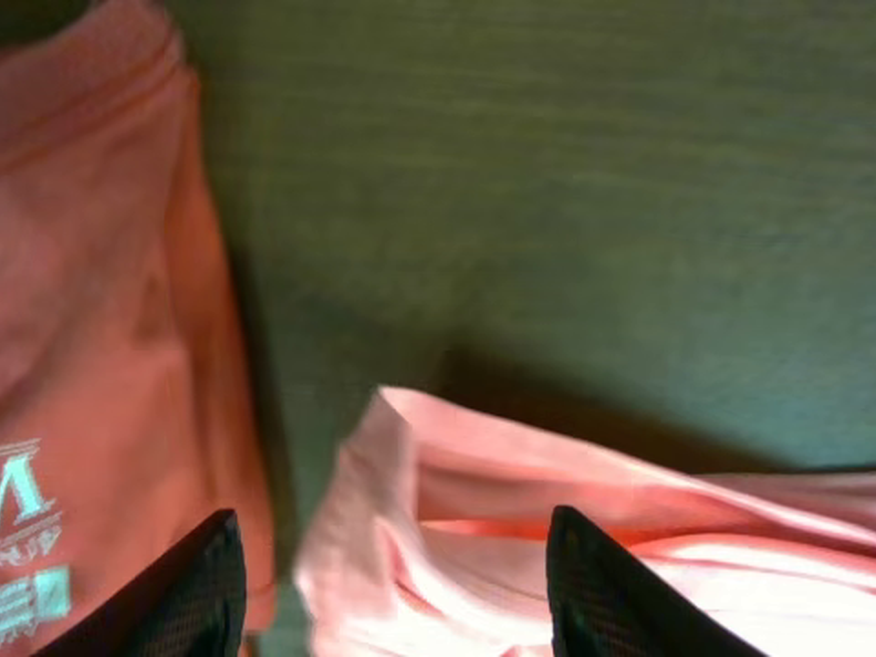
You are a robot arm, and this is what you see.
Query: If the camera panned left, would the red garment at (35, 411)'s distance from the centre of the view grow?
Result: no
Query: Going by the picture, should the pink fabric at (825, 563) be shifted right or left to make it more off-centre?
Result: right
